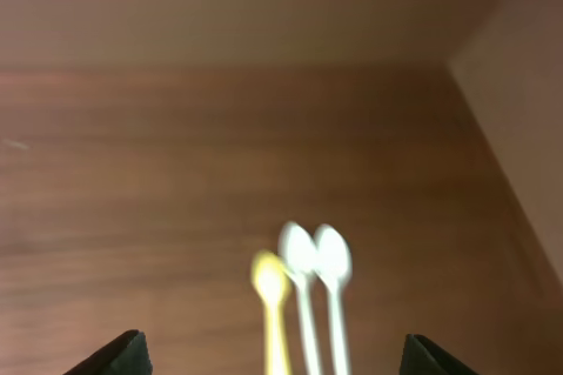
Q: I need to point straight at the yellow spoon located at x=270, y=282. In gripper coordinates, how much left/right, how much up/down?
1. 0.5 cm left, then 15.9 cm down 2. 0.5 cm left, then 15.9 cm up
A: 1. 0.5 cm left, then 15.9 cm down
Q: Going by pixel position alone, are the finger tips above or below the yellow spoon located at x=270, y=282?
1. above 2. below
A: 2. below
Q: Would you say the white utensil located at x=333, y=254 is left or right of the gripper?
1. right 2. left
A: 1. right
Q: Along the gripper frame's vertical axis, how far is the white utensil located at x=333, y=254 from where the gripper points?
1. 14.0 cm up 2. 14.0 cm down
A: 2. 14.0 cm down
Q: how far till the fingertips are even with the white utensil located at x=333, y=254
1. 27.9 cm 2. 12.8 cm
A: 1. 27.9 cm
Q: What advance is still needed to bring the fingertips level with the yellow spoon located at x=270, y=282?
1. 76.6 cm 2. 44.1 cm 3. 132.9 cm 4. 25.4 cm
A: 4. 25.4 cm
